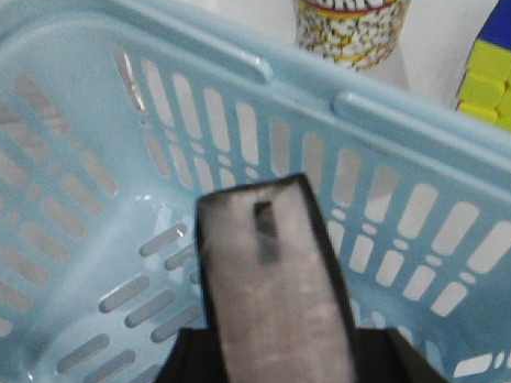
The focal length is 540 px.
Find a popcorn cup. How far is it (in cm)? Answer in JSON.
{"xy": [351, 13], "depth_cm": 39.1}
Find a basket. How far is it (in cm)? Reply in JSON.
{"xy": [95, 104], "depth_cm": 31.4}
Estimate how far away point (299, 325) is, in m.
0.092
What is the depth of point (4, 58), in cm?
25.9
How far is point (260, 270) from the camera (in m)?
0.095
